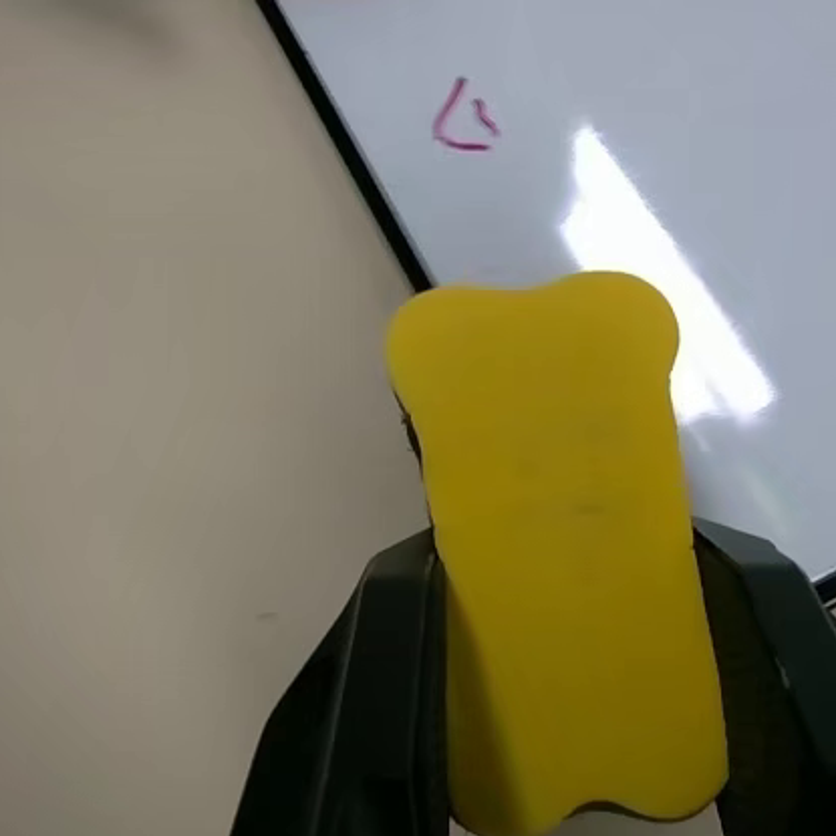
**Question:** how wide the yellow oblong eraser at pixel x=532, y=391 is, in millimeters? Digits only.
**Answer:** 27

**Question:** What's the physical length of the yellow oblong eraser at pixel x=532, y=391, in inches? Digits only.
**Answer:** 2

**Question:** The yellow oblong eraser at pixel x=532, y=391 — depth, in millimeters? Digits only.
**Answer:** 92

